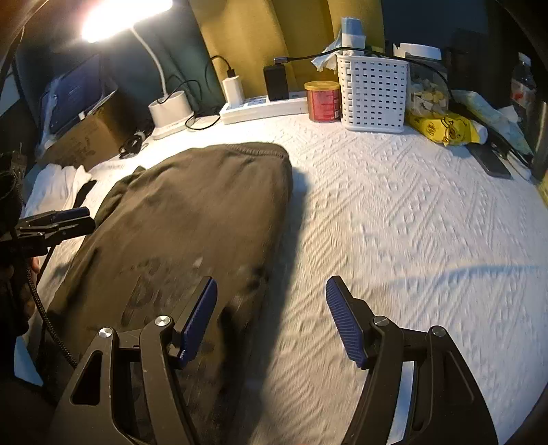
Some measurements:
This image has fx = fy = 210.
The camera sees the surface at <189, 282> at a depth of 14cm.
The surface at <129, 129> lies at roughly 43cm from the camera.
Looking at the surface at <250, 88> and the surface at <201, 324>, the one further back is the surface at <250, 88>.
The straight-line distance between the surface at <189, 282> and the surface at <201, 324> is 6cm.
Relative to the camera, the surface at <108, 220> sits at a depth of 19cm.
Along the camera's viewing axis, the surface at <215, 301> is 11cm out.
